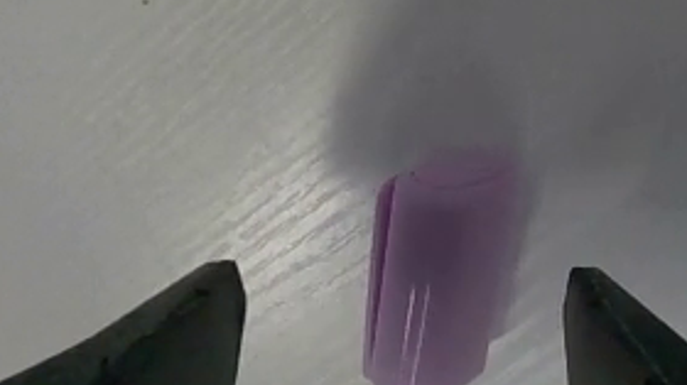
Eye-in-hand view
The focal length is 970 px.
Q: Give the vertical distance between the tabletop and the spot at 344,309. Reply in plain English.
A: It's 0.0 centimetres up.
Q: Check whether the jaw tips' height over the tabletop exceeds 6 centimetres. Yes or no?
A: No
